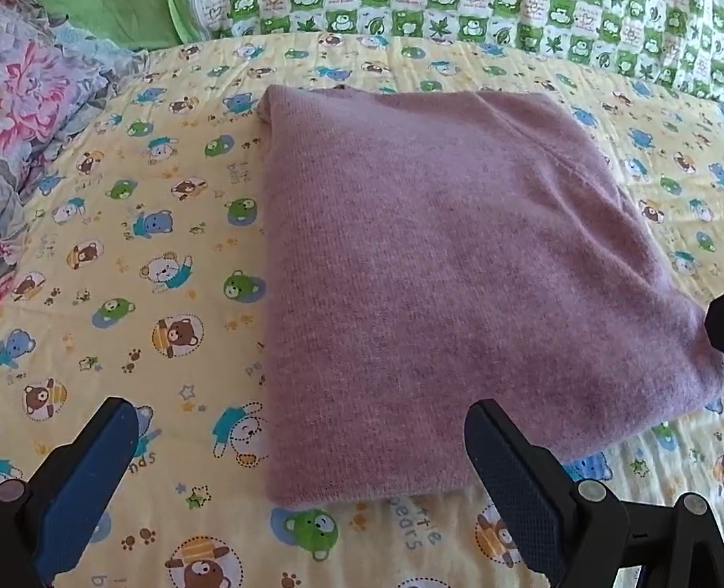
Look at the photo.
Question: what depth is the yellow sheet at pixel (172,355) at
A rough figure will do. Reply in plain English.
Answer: The yellow sheet at pixel (172,355) sits about 8 inches away.

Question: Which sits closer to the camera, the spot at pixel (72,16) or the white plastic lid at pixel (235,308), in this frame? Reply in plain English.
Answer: I can't answer that: there isn't a white plastic lid in the photo.

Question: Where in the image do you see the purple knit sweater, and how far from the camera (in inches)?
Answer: (445,275), 7 inches

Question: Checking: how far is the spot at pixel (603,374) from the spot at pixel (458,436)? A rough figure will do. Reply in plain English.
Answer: Roughly 3 inches.

